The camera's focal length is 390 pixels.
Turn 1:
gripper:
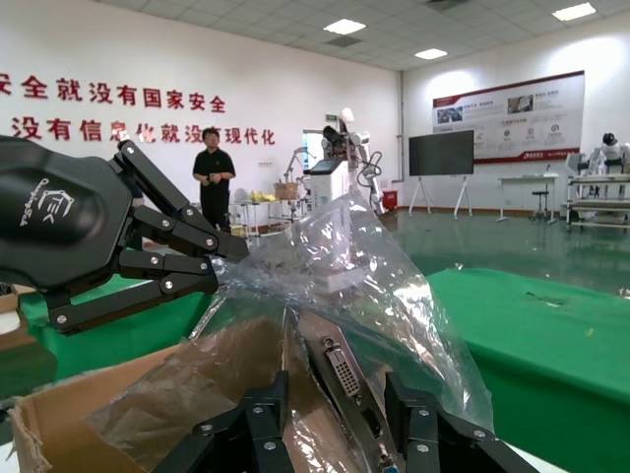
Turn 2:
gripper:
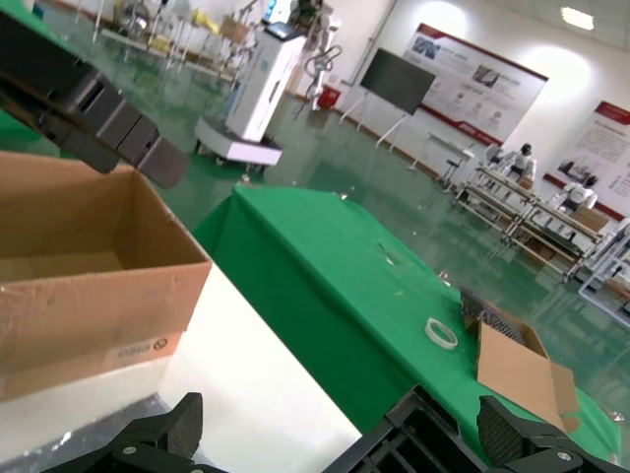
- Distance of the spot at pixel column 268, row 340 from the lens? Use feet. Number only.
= 2.1
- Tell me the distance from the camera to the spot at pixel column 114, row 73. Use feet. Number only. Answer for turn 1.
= 16.9
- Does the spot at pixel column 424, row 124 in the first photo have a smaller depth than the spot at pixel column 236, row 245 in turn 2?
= no
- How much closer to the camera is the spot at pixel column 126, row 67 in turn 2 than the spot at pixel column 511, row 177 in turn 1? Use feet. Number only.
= 7.6
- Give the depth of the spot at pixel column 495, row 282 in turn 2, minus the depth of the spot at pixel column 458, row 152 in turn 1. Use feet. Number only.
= -9.1
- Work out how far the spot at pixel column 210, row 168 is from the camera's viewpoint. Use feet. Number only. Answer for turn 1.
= 15.5
